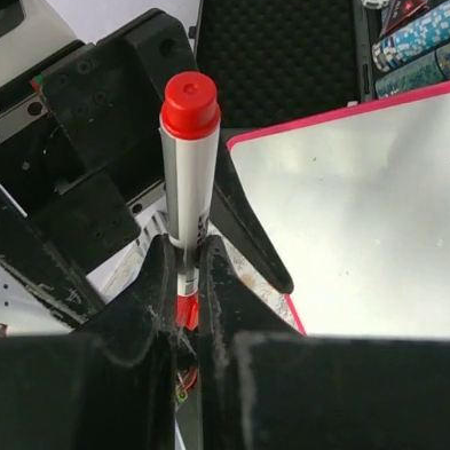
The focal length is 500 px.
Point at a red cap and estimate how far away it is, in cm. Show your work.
Position in the image: (189, 109)
Edge pixels: (190, 71), (190, 139)
Span in the image = 139 - 71 = 68 px
Actual span ≈ 1.2 cm
Distance = focal length * actual span / span in the image = 500 * 1.2 / 68 = 8.8 cm
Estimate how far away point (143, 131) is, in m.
0.217
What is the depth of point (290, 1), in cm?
66.9
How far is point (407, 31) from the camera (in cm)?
52.9
